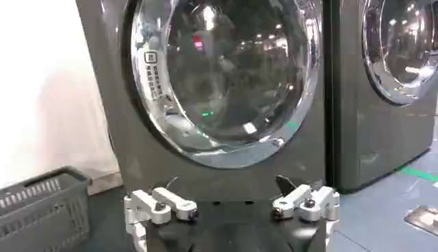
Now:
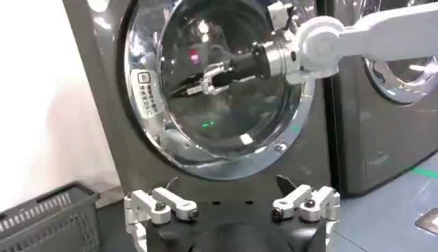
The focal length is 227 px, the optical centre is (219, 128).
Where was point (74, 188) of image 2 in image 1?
[64, 174]
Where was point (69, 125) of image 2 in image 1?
[61, 109]
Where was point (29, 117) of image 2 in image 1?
[19, 98]
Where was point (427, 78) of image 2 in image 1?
[422, 81]
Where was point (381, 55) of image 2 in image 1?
moved
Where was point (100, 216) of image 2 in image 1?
[92, 203]
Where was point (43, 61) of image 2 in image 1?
[36, 40]
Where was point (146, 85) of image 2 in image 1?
[152, 65]
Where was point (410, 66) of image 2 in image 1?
[406, 68]
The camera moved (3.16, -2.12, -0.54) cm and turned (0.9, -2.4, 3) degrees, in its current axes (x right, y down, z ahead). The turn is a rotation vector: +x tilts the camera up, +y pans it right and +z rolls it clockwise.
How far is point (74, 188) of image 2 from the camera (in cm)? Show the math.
In image 1: (64, 174)
Lens distortion: small
Corrected for the turn = (64, 174) rotated by (-0.9, 2.4, -3) degrees = (80, 184)
Disparity in x = 80 - 74 = 6 px, too small to triangulate
Depth ≈ 102.4 cm
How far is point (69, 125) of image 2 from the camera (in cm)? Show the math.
In image 1: (61, 109)
Lens distortion: small
Corrected for the turn = (61, 109) rotated by (-0.9, 2.4, -3) degrees = (74, 121)
Disparity in x = 74 - 69 = 5 px, too small to triangulate
Depth ≈ 113.9 cm
